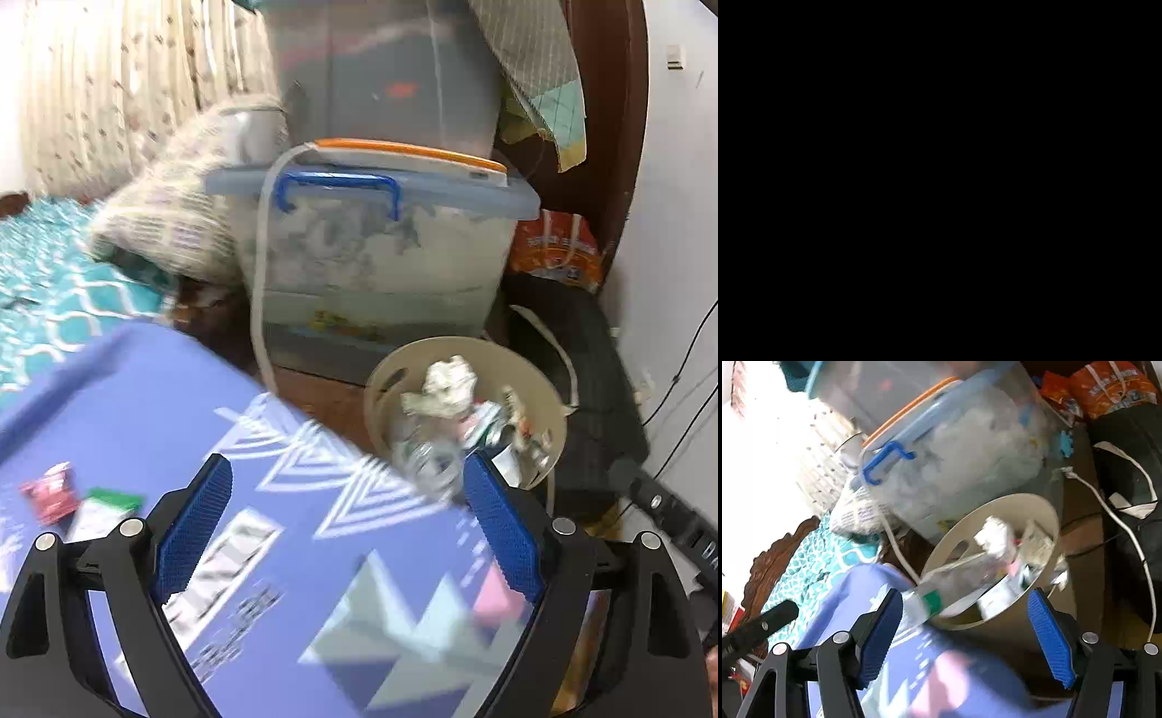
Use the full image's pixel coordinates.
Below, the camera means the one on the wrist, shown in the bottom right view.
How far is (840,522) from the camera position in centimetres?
72.4

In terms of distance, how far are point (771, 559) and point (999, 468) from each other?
245.3 centimetres

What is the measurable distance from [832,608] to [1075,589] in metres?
0.610

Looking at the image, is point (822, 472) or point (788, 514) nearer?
point (822, 472)

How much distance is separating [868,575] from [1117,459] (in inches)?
28.35

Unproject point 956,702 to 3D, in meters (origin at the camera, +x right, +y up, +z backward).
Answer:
(0.008, -0.126, -0.141)

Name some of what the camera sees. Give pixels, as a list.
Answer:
- clear plastic bottle (958,585)

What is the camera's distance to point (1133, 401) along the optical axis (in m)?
0.541

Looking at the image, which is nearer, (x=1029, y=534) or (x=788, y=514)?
(x=1029, y=534)

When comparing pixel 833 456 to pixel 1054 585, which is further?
pixel 833 456

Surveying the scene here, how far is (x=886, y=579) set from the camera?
0.454 meters

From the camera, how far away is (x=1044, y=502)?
0.878ft

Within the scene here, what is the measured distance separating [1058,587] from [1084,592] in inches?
7.48

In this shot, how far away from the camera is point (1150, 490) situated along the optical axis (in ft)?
1.055

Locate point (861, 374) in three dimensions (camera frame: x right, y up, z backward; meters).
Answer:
(-0.187, 0.359, -0.380)

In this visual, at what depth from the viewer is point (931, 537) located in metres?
0.661

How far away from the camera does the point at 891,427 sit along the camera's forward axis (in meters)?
0.383

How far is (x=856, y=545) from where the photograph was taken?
2.737ft
